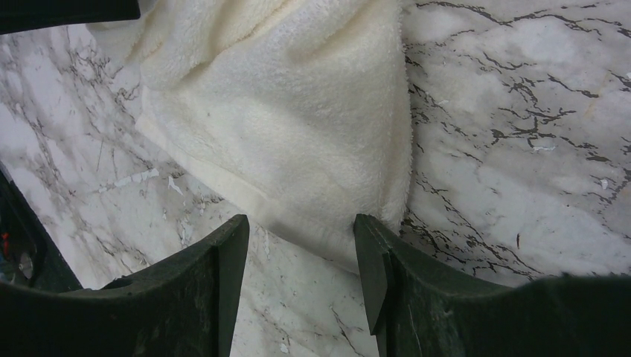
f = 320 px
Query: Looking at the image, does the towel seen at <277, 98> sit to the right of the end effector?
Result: no
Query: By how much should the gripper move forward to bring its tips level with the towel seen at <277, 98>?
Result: approx. 43 mm
